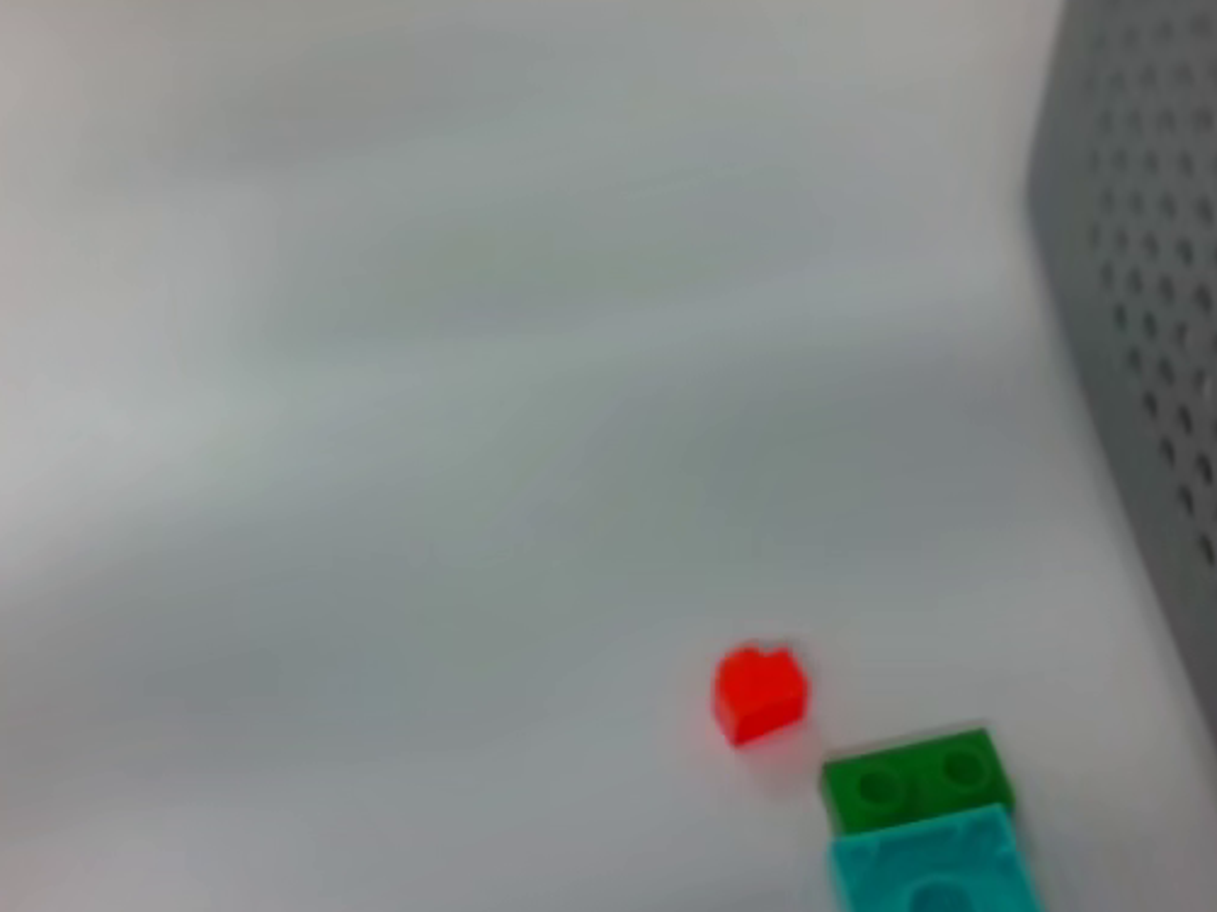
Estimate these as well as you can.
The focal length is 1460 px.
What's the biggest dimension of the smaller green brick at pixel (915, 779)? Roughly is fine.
3 centimeters

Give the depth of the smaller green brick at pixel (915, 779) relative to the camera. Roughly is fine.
27 centimeters

